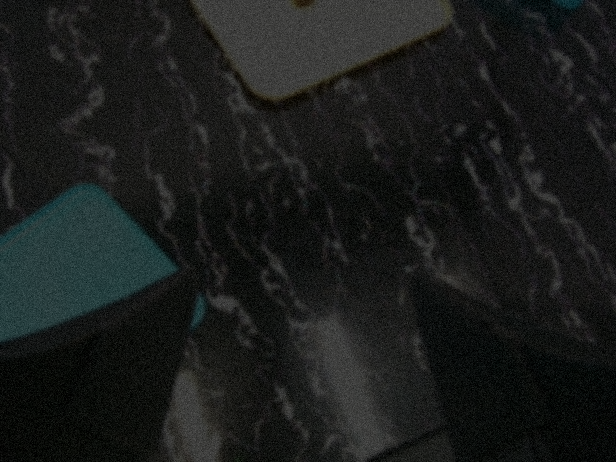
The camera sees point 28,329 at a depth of 330 millimeters.
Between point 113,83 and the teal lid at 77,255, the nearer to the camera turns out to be the teal lid at 77,255.
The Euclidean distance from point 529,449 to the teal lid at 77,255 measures 387 millimeters.
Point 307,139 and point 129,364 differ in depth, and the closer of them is point 129,364.
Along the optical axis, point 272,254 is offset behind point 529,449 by 307 millimeters.
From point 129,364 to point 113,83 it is 421 millimeters.
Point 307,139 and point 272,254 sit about 141 millimeters from each other.
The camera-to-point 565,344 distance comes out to 78 millimeters.
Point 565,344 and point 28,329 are 400 millimeters apart.
